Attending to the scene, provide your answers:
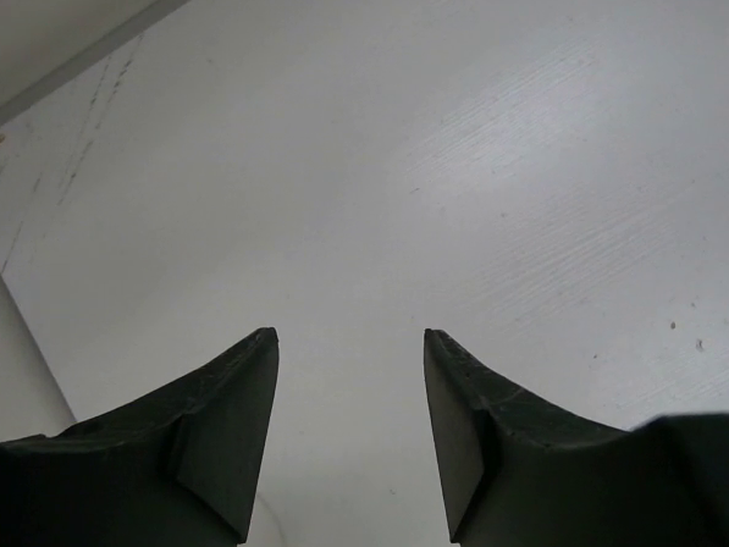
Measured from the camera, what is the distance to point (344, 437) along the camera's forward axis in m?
0.433

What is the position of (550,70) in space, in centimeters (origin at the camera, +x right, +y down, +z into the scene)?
(16.4, -18.0, 42.5)

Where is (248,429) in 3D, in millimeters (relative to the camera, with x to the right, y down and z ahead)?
(-29, 38, 117)

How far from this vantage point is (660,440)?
1.39 inches

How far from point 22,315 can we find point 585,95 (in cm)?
57.2

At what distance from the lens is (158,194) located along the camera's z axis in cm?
45.9

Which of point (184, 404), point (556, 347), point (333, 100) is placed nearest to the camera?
point (184, 404)

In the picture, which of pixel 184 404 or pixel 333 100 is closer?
pixel 184 404

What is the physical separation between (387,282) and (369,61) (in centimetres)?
20.4

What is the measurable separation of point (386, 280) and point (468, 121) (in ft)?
0.525

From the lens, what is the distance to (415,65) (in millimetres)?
437

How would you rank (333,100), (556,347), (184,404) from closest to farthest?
(184,404) < (556,347) < (333,100)

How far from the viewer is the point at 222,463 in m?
0.096

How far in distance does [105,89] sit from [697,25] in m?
0.544

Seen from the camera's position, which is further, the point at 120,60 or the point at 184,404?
the point at 120,60

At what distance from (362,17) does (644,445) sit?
47.8cm

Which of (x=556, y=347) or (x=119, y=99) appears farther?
(x=119, y=99)

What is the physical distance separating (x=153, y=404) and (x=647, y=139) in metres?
0.456

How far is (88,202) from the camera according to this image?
0.466 metres

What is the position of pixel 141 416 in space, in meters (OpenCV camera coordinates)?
(-0.038, 0.024, 0.080)

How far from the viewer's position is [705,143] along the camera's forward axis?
0.409 meters

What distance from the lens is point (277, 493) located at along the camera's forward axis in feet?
1.436

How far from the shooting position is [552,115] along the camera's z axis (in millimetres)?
423
